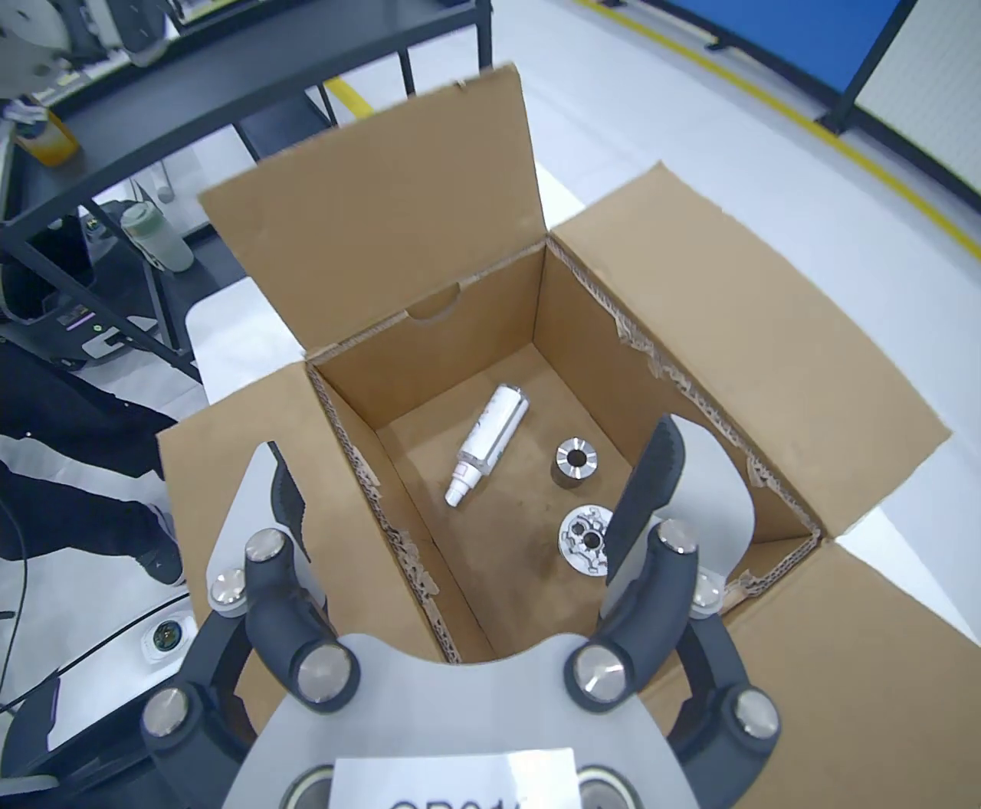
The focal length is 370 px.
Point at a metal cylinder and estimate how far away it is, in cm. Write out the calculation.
Location: (573, 462)
Opposite edges: (559, 445), (585, 479)
Size in pixels = sqrt((585 - 559)^2 + (479 - 445)^2) = 43 px
Actual size: about 3.8 cm
Distance from the camera = focal length * actual size / size in pixels = 370 * 3.8 / 43 = 32.7 cm
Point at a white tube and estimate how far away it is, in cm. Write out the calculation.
Location: (478, 456)
Opposite edges: (449, 504), (518, 388)
Size in pixels = sqrt((518 - 449)^2 + (504 - 388)^2) = 135 px
Actual size: about 13.4 cm
Distance from the camera = focal length * actual size / size in pixels = 370 * 13.4 / 135 = 36.7 cm
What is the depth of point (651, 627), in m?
0.063
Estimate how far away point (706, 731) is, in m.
0.061
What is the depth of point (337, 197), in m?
0.231
